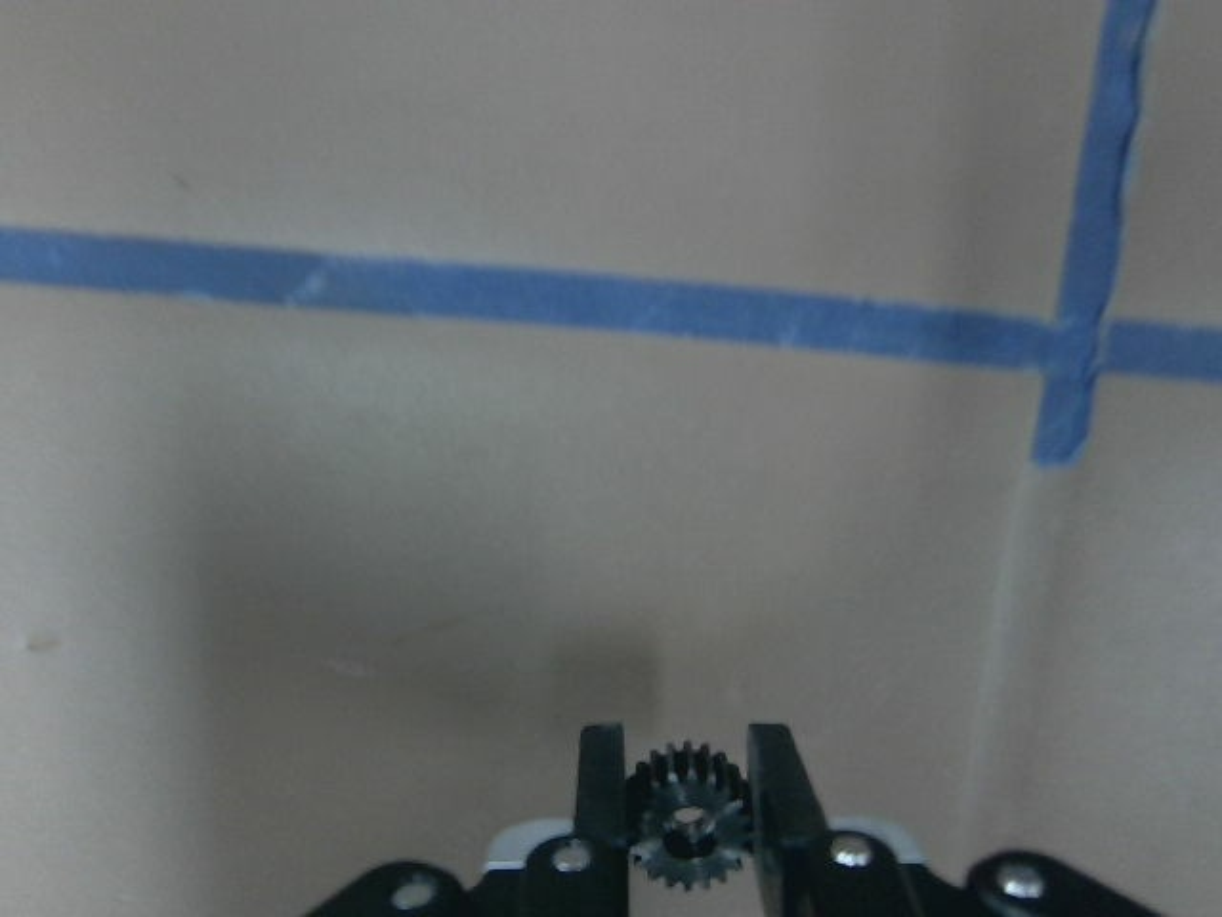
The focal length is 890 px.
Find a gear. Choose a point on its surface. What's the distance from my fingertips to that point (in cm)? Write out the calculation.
Where the fingertips would meet: at (684, 779), depth ≈ 16.0 cm
Gear: at (690, 793), depth ≈ 13.4 cm
Ahead = object depth - fingertip depth = 13.4 - 16.0 = -2.6 cm
Right of the fingertips ≈ -0.1 cm
Down from the fingertips ≈ -0.7 cm
Total distance = √(ahead² + right² + down²) = √((-2.6)² + (-0.1)² + (-0.7)²) = 2.7 cm
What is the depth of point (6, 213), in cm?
16.1
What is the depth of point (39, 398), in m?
0.166
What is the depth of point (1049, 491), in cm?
16.6
